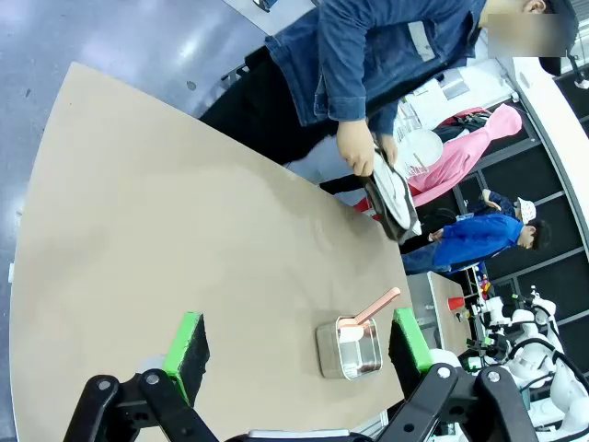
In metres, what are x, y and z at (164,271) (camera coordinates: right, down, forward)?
(-0.172, 0.060, 0.417)

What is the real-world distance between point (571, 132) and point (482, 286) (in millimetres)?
2524

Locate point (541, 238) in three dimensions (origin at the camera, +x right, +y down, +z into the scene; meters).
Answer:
(1.707, 0.082, 1.858)

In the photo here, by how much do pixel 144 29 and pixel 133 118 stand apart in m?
1.645

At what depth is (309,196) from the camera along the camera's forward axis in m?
0.806

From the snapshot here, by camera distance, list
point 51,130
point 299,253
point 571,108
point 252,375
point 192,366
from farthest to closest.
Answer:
point 571,108
point 299,253
point 252,375
point 51,130
point 192,366

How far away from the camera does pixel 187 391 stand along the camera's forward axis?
102mm

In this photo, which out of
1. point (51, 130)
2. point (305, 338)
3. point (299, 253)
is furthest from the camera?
point (299, 253)

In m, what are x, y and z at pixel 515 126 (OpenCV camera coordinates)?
(1.634, -0.732, 2.004)

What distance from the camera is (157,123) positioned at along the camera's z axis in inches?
19.22

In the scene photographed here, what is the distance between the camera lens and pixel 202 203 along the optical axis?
1.691 feet

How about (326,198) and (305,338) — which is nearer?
(305,338)

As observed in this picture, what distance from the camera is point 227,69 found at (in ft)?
7.096

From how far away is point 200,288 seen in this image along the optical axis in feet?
1.494

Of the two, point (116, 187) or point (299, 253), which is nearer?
point (116, 187)

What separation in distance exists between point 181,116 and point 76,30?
134.2 cm

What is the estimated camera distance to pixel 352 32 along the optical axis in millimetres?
549

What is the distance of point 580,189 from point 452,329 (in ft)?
10.093

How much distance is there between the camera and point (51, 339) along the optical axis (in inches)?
10.48

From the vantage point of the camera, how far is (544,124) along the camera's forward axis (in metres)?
3.581

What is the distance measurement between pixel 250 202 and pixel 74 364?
417 millimetres

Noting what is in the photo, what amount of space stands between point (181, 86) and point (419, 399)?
1.962m

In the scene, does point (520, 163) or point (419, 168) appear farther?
point (520, 163)
